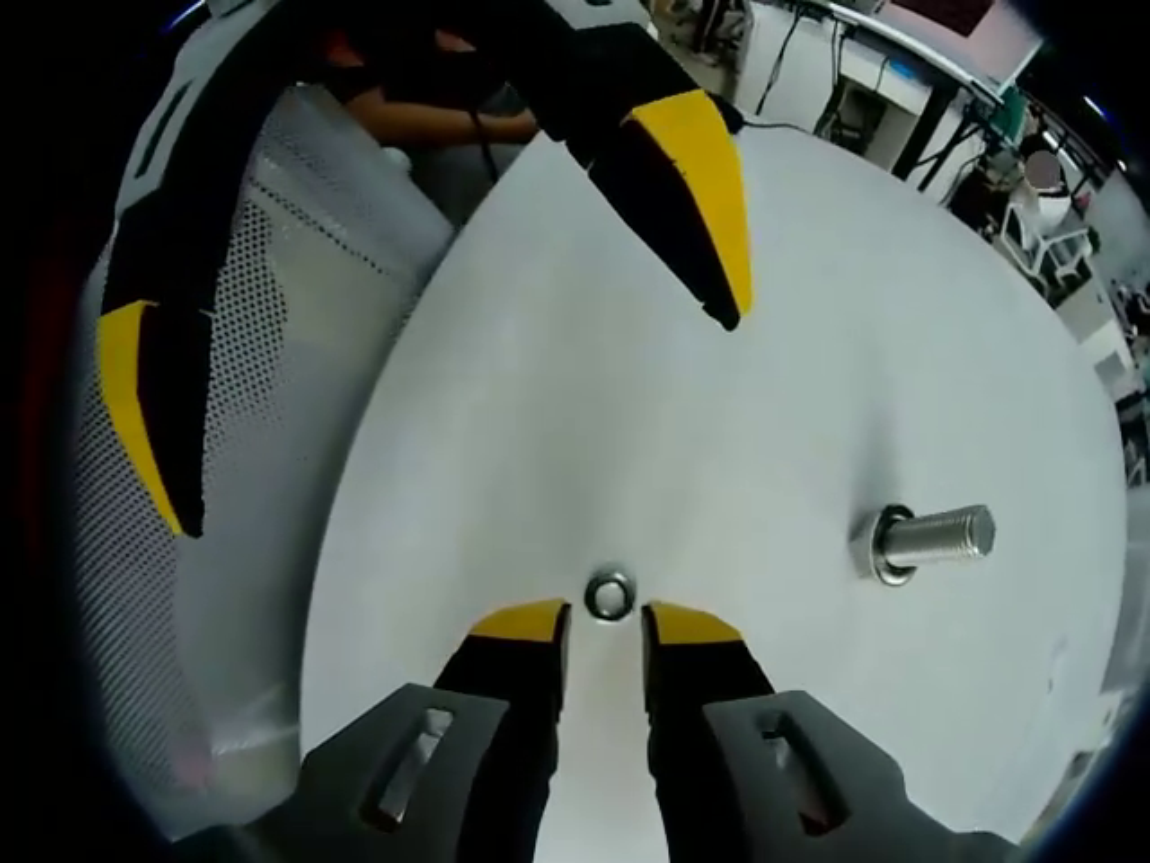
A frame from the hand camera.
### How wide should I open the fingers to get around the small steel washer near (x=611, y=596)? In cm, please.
1.9 centimetres

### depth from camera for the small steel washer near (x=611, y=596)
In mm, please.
133 millimetres

